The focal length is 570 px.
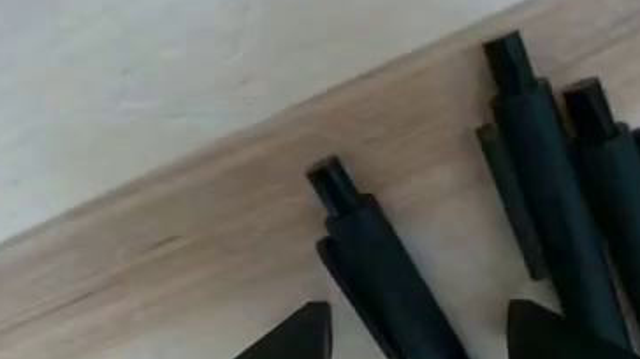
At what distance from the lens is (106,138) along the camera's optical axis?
0.101 m

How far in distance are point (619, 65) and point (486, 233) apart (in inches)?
1.44

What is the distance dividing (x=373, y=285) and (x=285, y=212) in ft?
0.068

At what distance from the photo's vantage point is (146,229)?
105mm

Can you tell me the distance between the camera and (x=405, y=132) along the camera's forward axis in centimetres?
9.9

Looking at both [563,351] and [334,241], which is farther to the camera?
[334,241]

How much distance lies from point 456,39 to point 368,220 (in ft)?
0.111

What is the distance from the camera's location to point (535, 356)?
3.34 inches

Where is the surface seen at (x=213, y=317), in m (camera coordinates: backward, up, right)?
(-0.109, -0.026, -0.020)

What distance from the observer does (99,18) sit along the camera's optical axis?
9.6 centimetres

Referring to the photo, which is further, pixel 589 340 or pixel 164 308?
pixel 164 308

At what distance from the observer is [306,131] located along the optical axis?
100 millimetres

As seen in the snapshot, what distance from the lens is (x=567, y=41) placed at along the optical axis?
9.4 cm

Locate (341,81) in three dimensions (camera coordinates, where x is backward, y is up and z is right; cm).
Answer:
(-9.7, 1.6, 0.4)

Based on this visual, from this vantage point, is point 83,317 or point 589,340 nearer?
point 589,340

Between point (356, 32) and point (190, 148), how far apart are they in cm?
3.4

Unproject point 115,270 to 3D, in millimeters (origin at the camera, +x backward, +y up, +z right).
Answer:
(-107, -17, -38)

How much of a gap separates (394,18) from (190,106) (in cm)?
3.7

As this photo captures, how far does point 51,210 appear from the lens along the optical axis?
10.4 cm

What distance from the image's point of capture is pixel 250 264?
0.348 ft

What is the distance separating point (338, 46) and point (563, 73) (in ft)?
0.127
